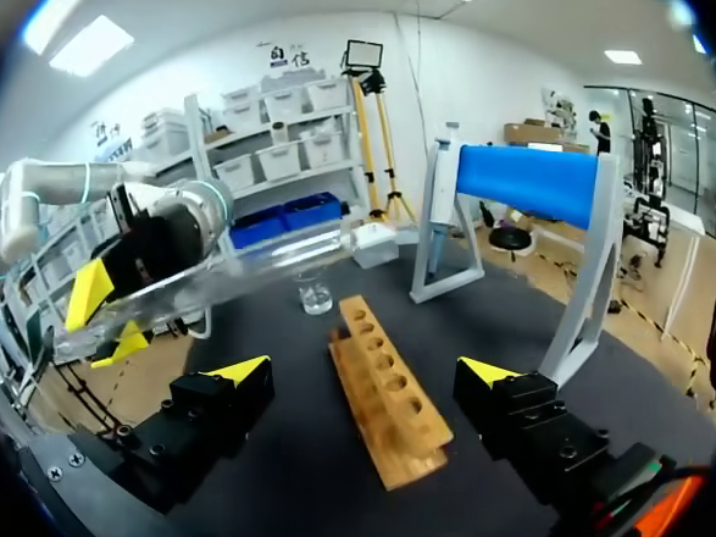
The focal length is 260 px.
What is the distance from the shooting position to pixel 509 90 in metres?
2.370

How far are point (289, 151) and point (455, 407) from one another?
1716 millimetres

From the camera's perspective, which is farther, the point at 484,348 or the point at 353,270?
the point at 353,270

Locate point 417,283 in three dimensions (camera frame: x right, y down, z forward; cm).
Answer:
(10.7, 2.7, 45.5)

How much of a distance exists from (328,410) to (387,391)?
123 millimetres

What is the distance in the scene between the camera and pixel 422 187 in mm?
2580

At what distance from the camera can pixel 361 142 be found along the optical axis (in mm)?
1667

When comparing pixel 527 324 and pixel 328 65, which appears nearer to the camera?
pixel 527 324

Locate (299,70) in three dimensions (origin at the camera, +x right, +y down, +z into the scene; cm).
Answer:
(-54.8, -180.7, 179.4)

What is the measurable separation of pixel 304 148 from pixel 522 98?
3.178 m

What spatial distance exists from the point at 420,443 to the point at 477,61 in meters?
3.609

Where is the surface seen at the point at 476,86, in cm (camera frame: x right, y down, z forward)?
(139.5, -219.0, 226.5)

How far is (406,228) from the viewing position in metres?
0.759

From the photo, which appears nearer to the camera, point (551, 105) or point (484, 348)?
point (484, 348)

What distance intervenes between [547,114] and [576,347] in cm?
434.2

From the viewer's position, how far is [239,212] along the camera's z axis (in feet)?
7.176

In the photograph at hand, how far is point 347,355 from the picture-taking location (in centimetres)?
30.0

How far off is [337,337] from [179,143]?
2091 mm

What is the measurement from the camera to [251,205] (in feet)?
7.195

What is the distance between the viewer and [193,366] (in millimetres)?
402

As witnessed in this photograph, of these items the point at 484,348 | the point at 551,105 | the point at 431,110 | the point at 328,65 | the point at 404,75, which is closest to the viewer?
the point at 484,348

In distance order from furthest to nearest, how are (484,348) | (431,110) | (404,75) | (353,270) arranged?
(431,110)
(404,75)
(353,270)
(484,348)

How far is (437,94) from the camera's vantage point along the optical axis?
87.39 inches
